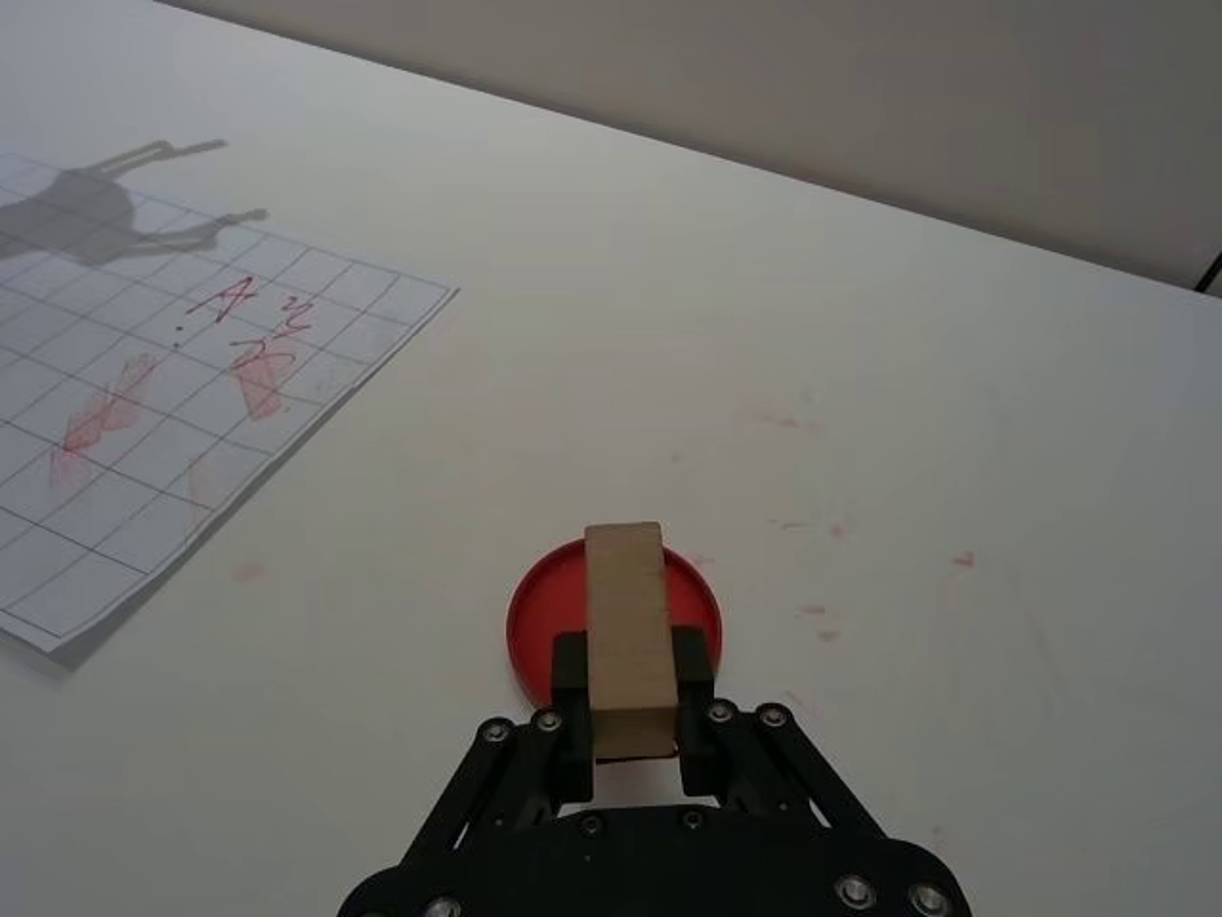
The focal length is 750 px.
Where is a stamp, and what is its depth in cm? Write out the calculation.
Location: (629, 640)
Edges: (624, 525), (636, 757)
Size in the image = sqrt((636 - 624)**2 + (757 - 525)**2) = 232 px
Actual size ~ 5.1 cm
Distance from the camera = focal length * actual size / size in the image = 750 * 5.1 / 232 = 16.5 cm
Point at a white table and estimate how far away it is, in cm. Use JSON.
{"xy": [919, 362], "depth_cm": 32.9}
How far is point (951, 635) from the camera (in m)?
0.25
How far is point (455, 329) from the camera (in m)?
0.33
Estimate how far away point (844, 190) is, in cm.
42.4
